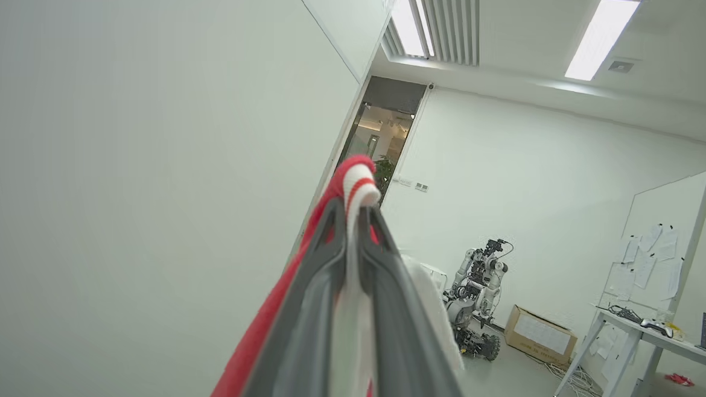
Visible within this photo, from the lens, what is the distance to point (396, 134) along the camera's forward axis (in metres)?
4.028

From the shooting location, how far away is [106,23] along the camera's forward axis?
0.374m

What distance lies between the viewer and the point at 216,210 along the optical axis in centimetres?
66.8

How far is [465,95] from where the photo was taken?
3739 millimetres

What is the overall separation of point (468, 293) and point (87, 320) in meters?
2.501

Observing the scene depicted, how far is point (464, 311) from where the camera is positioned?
235.1cm

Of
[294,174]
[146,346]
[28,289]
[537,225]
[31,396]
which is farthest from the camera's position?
[537,225]

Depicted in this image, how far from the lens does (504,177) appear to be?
3498 millimetres

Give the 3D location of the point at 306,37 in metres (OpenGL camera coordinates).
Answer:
(-0.115, 0.401, -0.716)

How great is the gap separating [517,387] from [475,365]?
1.015 ft

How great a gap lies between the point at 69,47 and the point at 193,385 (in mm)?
863

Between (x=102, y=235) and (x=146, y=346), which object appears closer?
(x=102, y=235)

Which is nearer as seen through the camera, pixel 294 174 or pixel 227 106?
pixel 227 106

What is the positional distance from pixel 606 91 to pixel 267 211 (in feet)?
11.593

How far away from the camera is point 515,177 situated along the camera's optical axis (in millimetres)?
3452

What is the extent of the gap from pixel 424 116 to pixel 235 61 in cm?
357.8

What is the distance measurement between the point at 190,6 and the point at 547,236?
3.732 m

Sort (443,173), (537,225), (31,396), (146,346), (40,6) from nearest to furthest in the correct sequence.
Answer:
(40,6), (31,396), (146,346), (537,225), (443,173)

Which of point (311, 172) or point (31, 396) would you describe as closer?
point (31, 396)

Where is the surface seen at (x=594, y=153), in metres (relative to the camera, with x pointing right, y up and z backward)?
(2.625, 0.489, -3.212)

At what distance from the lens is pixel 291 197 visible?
907 millimetres

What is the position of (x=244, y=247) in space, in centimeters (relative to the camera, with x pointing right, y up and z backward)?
(-29.6, -13.2, -79.6)

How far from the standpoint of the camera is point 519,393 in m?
2.134
